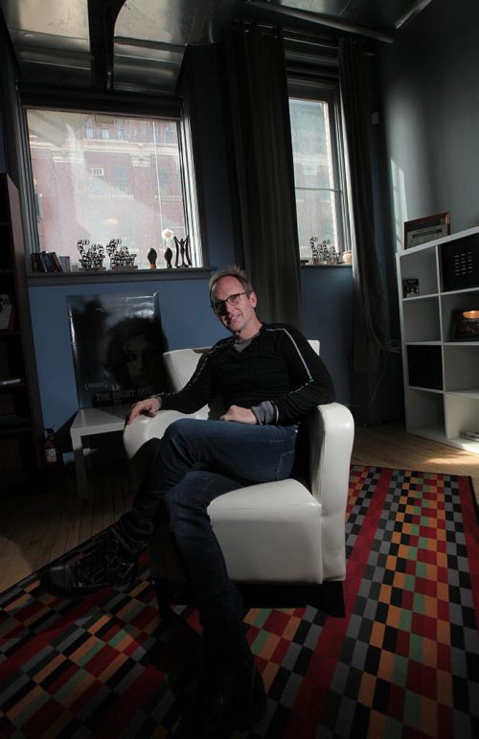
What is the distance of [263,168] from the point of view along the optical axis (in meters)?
2.92

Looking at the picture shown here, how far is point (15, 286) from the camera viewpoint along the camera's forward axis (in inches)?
92.9

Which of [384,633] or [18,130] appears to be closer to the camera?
[384,633]

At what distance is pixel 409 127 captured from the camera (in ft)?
10.2

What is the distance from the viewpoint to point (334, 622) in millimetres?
1180

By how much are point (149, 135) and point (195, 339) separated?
161 centimetres

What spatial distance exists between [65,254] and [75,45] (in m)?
1.26

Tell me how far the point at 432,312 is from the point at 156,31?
2.62 meters

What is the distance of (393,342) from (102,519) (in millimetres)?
2536

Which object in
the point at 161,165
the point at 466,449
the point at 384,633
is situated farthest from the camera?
the point at 161,165

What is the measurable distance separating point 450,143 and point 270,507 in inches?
115

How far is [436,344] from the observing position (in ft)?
8.87

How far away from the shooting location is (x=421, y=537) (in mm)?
1584

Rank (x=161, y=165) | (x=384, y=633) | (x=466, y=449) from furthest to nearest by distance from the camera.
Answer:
(x=161, y=165), (x=466, y=449), (x=384, y=633)

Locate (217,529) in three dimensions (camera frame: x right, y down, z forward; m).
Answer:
(-0.06, 0.45, 1.14)

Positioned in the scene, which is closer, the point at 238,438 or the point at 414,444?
the point at 238,438

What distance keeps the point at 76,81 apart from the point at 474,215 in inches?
113

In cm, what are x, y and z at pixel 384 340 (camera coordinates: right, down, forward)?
(117, -23, 326)

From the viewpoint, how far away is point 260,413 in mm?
1325

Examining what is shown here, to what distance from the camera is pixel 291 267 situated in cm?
300

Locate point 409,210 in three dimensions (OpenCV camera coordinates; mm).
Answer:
(1341, -1254, 3199)

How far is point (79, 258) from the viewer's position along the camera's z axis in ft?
9.60

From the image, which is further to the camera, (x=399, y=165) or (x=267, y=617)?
(x=399, y=165)
